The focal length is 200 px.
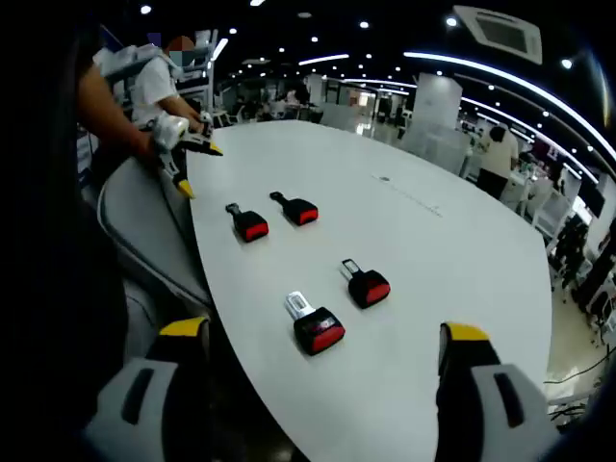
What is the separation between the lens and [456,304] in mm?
272

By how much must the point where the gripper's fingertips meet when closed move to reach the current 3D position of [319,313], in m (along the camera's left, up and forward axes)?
(-0.002, -0.033, 0.110)

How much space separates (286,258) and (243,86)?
22.508ft

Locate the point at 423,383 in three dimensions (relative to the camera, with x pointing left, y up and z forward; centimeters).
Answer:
(-13.6, -18.6, 17.7)

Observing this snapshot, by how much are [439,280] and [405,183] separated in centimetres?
45.9

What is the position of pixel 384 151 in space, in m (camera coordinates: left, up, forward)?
(-0.404, 0.480, 1.051)

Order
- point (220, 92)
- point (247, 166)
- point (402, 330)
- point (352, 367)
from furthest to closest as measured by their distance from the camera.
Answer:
1. point (220, 92)
2. point (247, 166)
3. point (402, 330)
4. point (352, 367)

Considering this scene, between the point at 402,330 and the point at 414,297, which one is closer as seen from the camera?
the point at 402,330

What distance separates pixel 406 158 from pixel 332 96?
19.498 feet

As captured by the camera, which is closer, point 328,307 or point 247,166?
point 328,307

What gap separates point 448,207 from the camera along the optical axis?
56.3 centimetres

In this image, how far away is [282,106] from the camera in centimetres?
485.4

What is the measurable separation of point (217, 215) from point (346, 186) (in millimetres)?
376

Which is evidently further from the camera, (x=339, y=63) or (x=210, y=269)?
(x=339, y=63)

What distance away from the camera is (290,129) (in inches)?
55.78

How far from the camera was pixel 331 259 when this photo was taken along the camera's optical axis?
0.346 m

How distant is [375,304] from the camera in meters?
0.277

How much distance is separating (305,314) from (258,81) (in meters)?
7.054

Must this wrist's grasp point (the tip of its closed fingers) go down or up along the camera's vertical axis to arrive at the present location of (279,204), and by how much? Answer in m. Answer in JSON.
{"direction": "up", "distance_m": 0.135}

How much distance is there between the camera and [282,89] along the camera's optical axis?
5.261 m

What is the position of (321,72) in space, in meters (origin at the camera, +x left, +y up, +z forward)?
(-0.271, 5.639, 5.404)

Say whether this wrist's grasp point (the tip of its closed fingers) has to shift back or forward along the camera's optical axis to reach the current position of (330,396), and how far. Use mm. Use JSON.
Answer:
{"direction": "forward", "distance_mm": 48}

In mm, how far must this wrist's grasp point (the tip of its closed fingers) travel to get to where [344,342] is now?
132

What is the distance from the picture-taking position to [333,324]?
22.1 cm

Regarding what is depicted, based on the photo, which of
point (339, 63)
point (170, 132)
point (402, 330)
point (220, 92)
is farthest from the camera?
point (339, 63)

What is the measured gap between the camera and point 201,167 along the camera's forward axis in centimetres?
68.9

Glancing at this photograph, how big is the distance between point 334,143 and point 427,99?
14.877ft
